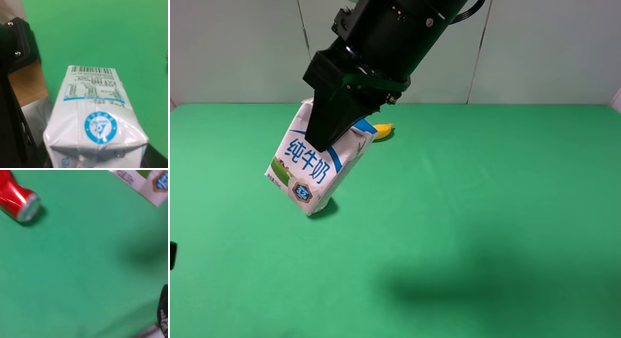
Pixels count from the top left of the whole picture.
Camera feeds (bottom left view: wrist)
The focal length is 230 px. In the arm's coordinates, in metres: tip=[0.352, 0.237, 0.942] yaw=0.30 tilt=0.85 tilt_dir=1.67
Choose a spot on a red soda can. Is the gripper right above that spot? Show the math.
Red soda can: pixel (1, 186)
Where the gripper would land: (21, 333)
Gap right in the image ≈ -0.045 m
Gap up in the image ≈ 0.207 m
Image right, in the arm's axes = (cos(yaw), sin(yaw)) = (cos(0.30), sin(0.30)) = (0.955, 0.296)
Image up, in the arm's axes = (-sin(yaw), cos(yaw)) = (-0.296, 0.955)
Move = gap right * image right + gap up * image up = -0.045 * (0.955, 0.296) + 0.207 * (-0.296, 0.955) = (-0.104, 0.184) m
Goal = tip + move = (0.352, 0.237) + (-0.104, 0.184) = (0.248, 0.421) m
Distance to move = sqrt((-0.104)^2 + 0.184^2) = 0.211 m
Lined up (within 0.02 m)? 0.211 >= 0.02, so no
